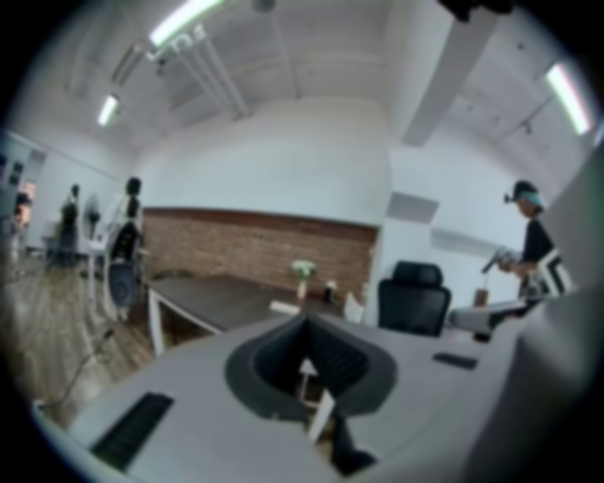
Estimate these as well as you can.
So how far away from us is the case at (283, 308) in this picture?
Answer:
Around 2.4 ft.
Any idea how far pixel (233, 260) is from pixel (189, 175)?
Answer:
Somewhere around 4.4 ft.
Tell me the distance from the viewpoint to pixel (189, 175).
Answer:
It's about 5.0 ft away.
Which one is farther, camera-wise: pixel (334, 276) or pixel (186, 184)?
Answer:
That would be pixel (186, 184).
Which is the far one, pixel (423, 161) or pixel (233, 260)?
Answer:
Pixel (233, 260), by depth.
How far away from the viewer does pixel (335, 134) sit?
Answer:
I'd say 4.0 ft.
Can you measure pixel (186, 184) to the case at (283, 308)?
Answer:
Just about 6.6 ft.
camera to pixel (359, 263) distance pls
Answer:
Close to 3.9 ft.
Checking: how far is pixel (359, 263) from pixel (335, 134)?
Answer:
I get 4.2 ft.
